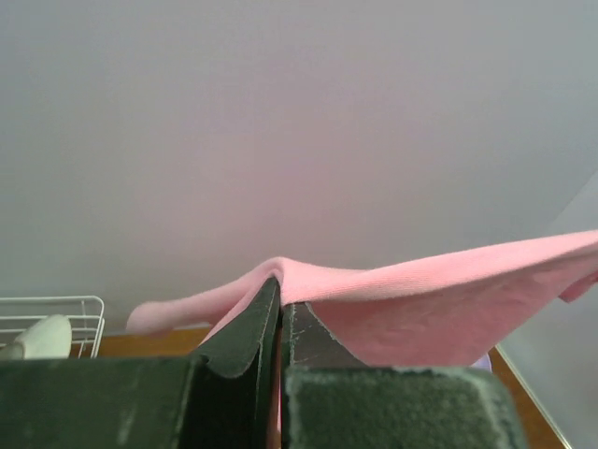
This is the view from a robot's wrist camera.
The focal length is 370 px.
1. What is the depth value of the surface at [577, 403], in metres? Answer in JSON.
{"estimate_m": 0.724}
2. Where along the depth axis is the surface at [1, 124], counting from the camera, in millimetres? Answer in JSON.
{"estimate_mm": 365}
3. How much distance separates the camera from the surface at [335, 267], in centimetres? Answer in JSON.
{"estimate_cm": 67.1}
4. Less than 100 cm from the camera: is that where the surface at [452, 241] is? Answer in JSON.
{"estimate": true}
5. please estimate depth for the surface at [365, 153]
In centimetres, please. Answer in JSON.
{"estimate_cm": 51.5}
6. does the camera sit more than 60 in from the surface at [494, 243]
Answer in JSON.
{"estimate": false}
